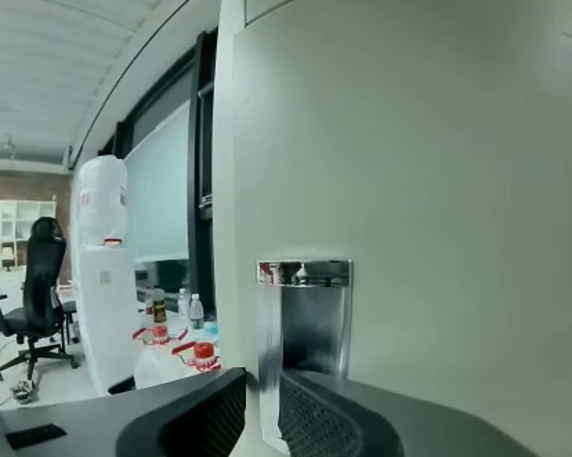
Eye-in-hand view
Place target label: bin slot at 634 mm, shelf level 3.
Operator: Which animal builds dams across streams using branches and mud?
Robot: The beaver.
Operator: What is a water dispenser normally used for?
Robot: It is used for serving drinking water.
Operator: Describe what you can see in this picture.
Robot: My gripper is up close to a pale cabinet door with a shiny recessed handle, and to the left are large water bottles, a water dispenser, a window and a black office chair.
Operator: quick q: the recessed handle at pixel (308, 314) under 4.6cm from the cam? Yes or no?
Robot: no
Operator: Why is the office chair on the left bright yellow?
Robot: The office chair on the left is actually black, not yellow.
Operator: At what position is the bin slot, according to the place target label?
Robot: The bin slot is at 634 mm.
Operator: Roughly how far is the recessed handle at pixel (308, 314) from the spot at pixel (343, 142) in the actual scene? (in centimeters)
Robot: approx. 8.5cm
